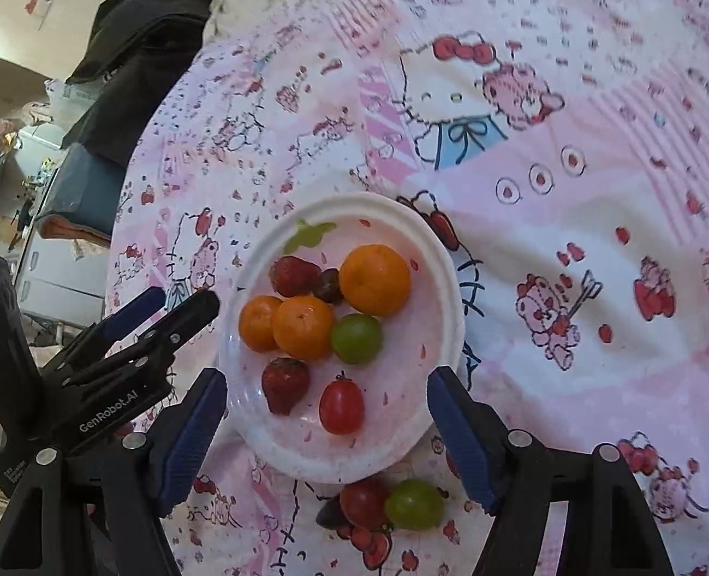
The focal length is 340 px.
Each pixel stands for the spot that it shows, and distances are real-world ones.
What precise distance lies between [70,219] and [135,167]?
0.15m

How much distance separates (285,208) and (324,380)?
145 mm

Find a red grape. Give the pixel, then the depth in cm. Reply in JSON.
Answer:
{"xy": [365, 502], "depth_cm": 16.5}

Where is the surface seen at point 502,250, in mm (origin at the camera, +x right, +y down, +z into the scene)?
(79, -19, 167)

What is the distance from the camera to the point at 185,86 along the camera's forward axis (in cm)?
48.8

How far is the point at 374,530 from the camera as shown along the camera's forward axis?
0.563ft

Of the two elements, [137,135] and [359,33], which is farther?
[137,135]

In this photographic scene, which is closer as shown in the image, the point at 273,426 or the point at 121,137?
the point at 273,426

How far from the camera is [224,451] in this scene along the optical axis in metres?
0.25

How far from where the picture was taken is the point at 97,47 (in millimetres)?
656

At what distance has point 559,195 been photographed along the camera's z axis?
0.15 meters

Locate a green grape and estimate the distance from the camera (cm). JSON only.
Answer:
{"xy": [413, 505], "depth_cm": 15.0}

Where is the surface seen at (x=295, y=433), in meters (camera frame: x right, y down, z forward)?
(-0.041, 0.105, 0.224)

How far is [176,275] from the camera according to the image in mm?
348

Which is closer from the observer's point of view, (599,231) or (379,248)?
(599,231)

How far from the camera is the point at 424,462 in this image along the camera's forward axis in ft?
0.57

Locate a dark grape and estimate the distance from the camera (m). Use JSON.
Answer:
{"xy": [328, 286], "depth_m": 0.234}

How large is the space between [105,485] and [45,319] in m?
2.62

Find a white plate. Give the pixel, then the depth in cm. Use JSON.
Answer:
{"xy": [449, 304], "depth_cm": 17.6}

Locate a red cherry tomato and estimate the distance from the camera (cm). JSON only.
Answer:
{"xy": [341, 405], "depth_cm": 19.7}

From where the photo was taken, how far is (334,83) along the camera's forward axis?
0.29 metres

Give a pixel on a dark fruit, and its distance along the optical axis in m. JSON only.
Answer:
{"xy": [332, 514], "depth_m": 0.179}

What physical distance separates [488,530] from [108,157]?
734 mm
